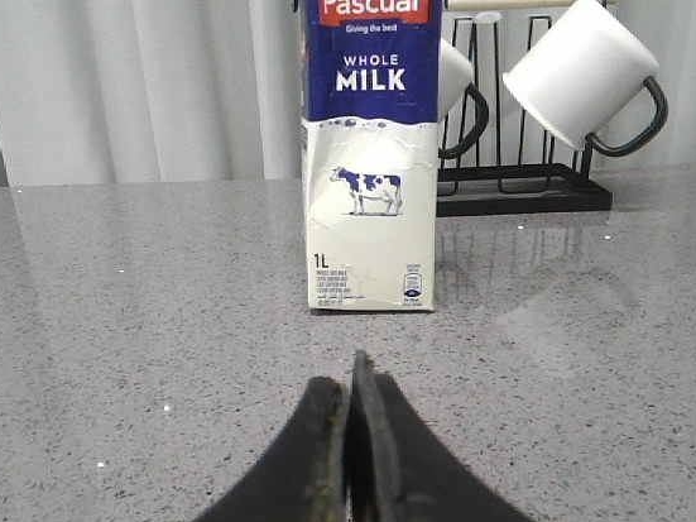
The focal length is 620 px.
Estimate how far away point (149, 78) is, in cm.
67.2
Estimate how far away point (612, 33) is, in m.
0.465
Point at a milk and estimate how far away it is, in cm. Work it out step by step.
Position in the image: (369, 51)
Edge pixels: (302, 155), (436, 155)
Apparent size = 436 − 302 = 134 px
Physical size ≈ 7.1 cm
Depth = focal length × physical size / apparent size = 620 × 7.1 / 134 = 32.9 cm
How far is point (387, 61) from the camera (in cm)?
31.5
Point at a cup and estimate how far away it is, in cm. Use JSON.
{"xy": [589, 66], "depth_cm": 47.8}
